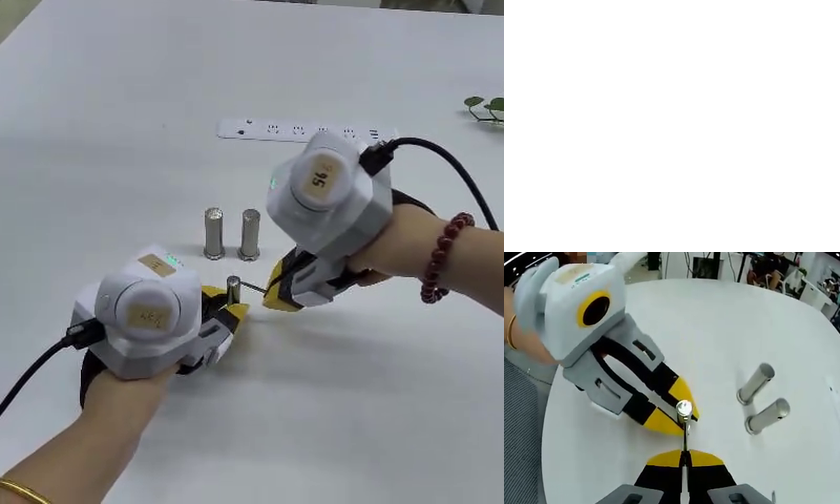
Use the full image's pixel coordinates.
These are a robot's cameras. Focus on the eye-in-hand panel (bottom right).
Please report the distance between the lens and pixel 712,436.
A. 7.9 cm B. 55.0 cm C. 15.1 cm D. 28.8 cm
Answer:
C
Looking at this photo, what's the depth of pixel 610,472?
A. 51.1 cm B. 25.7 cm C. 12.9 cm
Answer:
C
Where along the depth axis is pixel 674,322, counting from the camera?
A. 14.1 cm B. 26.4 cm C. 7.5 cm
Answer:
B
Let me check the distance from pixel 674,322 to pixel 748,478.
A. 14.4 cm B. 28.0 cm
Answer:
B
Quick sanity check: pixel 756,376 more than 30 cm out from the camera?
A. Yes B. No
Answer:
B
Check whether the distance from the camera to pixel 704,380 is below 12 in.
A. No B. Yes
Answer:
B
